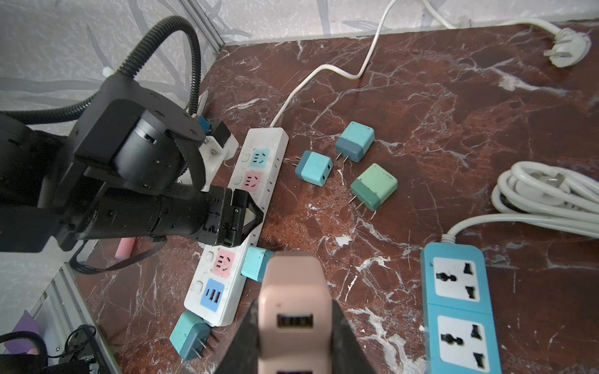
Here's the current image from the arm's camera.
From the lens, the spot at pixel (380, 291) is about 250 mm away.
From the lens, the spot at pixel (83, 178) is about 145 mm away.
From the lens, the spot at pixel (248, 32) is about 612 mm away.
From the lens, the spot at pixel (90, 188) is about 154 mm away.
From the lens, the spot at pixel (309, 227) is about 315 mm away.
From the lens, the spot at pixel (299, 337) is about 72 mm away.
